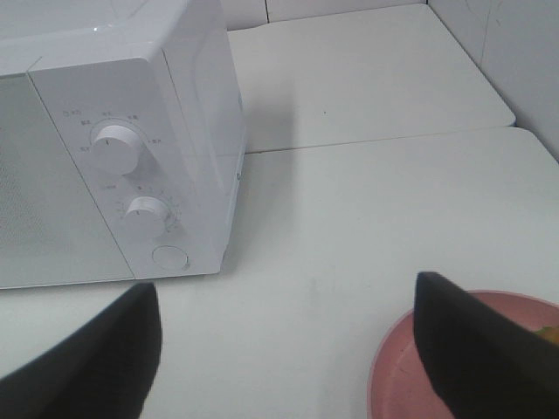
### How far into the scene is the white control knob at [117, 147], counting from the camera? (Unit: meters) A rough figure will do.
around 0.34 meters

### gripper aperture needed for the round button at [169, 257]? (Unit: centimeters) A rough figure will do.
around 4 centimeters

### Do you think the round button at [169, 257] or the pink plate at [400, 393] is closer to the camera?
the pink plate

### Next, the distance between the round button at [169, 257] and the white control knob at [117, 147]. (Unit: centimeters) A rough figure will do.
around 15 centimeters

